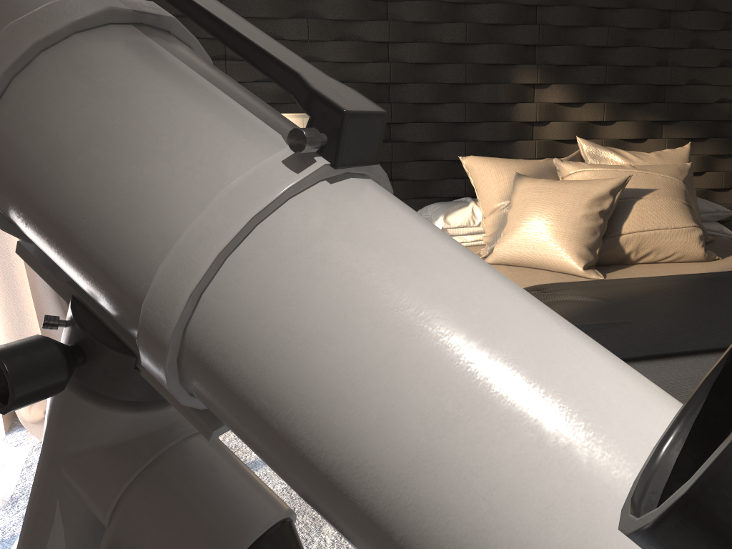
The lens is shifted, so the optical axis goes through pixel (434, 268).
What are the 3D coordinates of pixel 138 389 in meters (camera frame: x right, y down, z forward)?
(-0.12, 0.05, 0.25)

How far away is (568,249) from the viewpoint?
240 cm

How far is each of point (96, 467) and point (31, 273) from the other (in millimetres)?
2580

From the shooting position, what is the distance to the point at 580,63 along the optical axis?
3411 millimetres

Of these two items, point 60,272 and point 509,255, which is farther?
point 509,255

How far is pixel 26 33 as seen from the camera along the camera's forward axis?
0.21 metres

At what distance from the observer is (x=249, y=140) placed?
0.66 ft

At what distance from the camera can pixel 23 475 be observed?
7.27 ft

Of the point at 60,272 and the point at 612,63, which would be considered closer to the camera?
the point at 60,272

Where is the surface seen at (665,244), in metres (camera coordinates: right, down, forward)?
(0.94, -0.10, 2.56)

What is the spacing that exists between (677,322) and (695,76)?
2.31 metres

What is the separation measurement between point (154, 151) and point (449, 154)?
3236 mm

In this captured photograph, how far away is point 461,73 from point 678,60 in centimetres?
128

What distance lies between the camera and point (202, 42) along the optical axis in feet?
9.81

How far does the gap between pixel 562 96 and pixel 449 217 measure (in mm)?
1029

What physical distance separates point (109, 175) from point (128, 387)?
98mm

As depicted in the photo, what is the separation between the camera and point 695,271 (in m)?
2.49

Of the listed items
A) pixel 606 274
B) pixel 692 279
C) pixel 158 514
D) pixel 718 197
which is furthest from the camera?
pixel 718 197

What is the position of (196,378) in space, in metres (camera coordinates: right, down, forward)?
(-0.07, 0.03, 0.19)

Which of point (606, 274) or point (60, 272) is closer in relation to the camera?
point (60, 272)

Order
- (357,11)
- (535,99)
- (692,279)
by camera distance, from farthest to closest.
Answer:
(535,99) > (357,11) > (692,279)

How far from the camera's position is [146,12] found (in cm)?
23

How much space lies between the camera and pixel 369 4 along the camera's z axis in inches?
123
